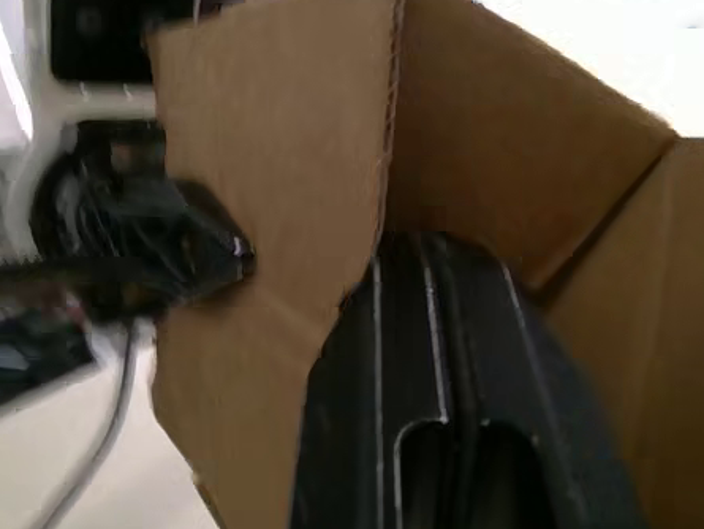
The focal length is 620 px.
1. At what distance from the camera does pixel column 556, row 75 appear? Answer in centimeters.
9.1
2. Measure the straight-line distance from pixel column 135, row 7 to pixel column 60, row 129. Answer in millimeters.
42
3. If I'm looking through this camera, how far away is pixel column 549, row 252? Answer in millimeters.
103
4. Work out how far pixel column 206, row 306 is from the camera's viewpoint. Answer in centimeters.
14.3
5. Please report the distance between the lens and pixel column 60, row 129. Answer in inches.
7.2
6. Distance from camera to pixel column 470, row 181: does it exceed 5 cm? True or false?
true
